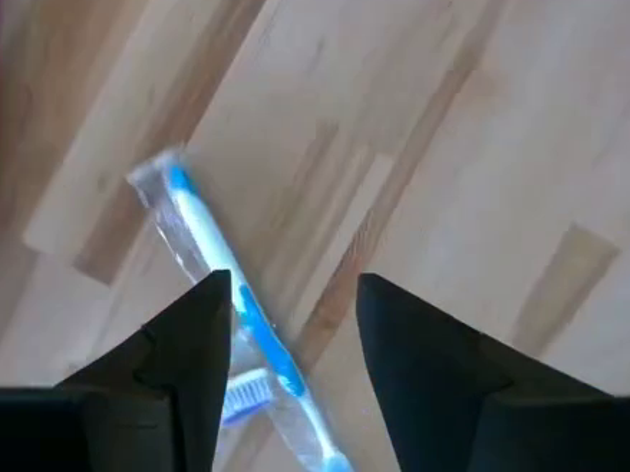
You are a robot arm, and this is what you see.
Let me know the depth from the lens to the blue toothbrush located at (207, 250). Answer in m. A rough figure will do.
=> roughly 0.22 m
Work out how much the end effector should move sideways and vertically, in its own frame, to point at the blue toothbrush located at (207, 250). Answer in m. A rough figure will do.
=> left 0.03 m / down 0.03 m
